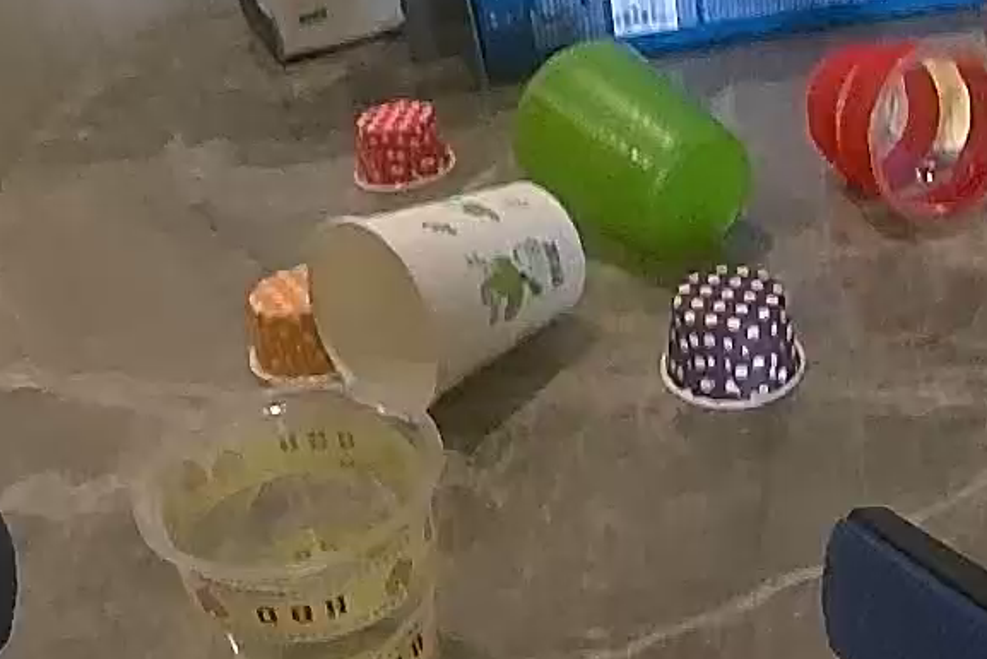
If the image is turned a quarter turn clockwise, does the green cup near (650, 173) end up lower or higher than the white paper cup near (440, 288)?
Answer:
lower
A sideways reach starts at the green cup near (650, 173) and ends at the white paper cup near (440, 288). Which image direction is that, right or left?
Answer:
left
